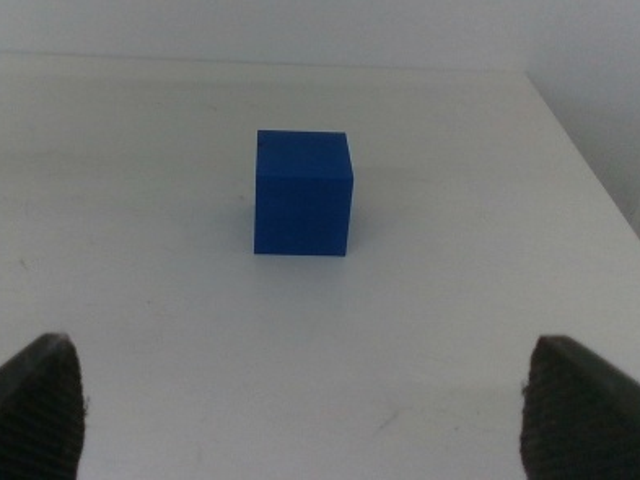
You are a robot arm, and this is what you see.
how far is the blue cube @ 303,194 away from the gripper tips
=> Around 26.3 centimetres.
